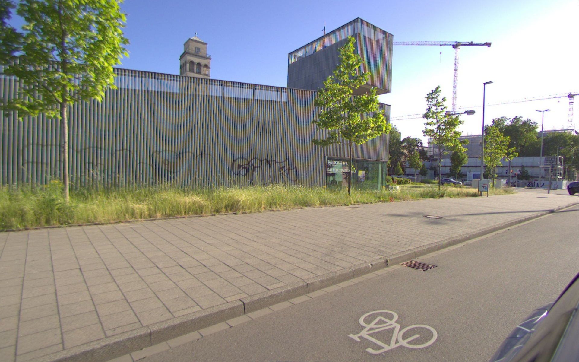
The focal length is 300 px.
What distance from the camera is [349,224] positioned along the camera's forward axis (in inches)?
326

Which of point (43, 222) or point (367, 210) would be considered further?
point (367, 210)

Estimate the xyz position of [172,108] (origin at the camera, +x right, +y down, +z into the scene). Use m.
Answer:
(-5.98, -3.51, 15.74)

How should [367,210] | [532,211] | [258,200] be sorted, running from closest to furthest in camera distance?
[258,200] → [367,210] → [532,211]

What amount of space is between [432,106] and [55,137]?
23301 millimetres

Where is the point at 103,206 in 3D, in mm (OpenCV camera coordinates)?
(-4684, 710, 7688)

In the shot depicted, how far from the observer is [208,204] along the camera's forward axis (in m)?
9.20

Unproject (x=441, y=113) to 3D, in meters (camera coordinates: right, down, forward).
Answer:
(11.67, -4.60, 22.36)

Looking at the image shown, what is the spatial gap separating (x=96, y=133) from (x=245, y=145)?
7641 millimetres

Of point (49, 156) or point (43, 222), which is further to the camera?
point (49, 156)

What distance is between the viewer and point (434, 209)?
40.6 ft

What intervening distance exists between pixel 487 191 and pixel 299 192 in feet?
66.9

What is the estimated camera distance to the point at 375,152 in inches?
1001

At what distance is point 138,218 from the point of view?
7.72 meters

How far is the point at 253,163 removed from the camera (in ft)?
61.3

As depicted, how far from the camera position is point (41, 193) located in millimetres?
7114

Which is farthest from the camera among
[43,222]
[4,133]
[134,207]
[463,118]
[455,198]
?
[463,118]

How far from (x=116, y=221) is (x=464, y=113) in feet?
73.4

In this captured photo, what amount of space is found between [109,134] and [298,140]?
11336 mm

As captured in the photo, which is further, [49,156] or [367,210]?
[49,156]

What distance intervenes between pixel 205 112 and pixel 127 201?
9.03 m

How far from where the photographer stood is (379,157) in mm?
25673

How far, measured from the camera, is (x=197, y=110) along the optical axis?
1651cm
